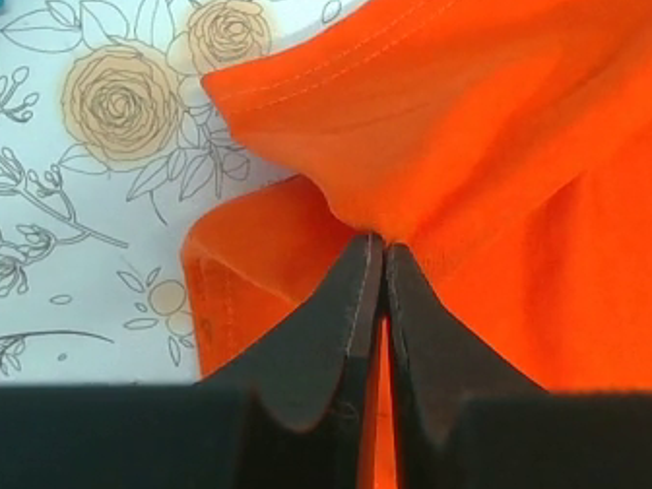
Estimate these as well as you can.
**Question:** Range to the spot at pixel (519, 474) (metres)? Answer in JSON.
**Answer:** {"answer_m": 0.032}

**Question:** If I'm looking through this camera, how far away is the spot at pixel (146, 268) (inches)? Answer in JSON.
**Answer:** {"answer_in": 10.2}

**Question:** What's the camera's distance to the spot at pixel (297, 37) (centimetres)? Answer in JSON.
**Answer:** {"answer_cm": 24.2}

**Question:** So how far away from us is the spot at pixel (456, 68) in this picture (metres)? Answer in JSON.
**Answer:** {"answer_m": 0.225}

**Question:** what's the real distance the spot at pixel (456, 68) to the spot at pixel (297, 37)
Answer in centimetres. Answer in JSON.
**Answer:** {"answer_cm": 5.3}

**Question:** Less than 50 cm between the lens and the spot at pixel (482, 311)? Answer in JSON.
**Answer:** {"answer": true}

